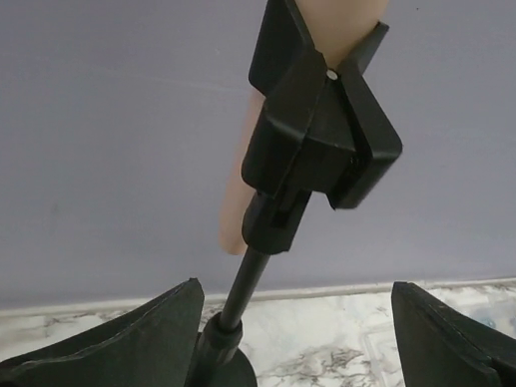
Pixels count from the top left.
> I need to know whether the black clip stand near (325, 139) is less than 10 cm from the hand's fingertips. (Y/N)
Y
